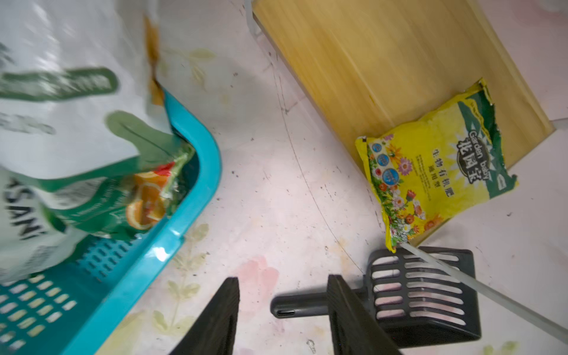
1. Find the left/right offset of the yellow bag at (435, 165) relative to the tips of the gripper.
Right by 14.6 cm.
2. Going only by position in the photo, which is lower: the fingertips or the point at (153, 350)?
The point at (153, 350).
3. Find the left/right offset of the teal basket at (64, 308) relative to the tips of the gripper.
Left by 22.1 cm.
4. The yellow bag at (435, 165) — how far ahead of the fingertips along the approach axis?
11.2 cm.
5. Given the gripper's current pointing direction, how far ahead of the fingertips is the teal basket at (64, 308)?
5.8 cm.
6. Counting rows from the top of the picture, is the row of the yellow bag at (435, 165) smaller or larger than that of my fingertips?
Smaller.
